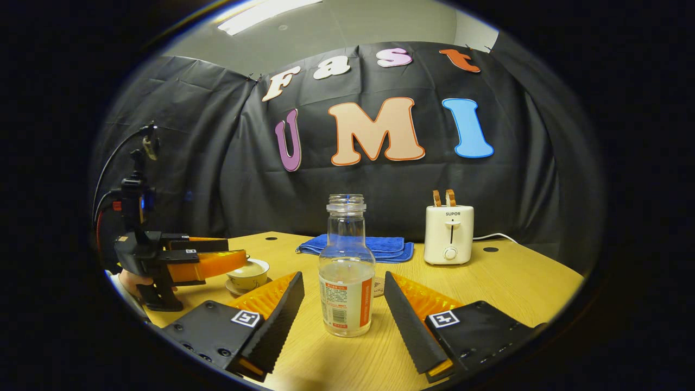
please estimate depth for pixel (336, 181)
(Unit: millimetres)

The camera is 706 mm from pixel (336, 181).

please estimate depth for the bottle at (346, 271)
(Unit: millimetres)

The camera is 138 mm from the bottle at (346, 271).

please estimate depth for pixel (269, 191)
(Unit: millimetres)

The camera is 847 mm from pixel (269, 191).

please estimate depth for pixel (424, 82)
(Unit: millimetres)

The camera is 530 mm from pixel (424, 82).

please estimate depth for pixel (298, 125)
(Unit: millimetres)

The camera is 769 mm from pixel (298, 125).

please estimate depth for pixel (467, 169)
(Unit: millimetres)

The camera is 511 mm from pixel (467, 169).

